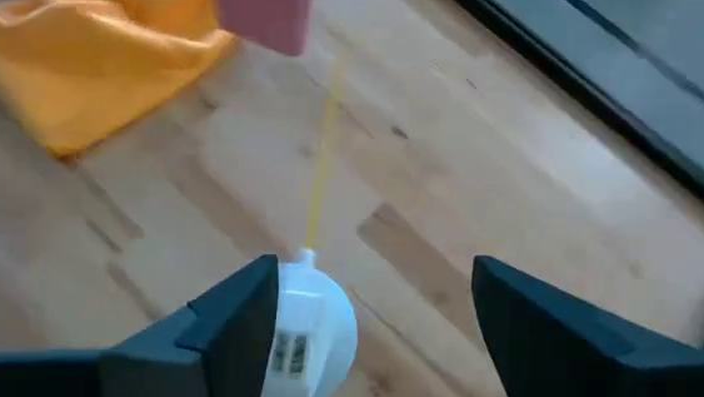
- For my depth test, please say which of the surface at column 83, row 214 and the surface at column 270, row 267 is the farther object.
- the surface at column 83, row 214
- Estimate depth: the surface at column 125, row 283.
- 32.6 cm
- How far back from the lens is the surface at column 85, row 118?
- 35.7 cm
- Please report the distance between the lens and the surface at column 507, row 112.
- 46.1 cm
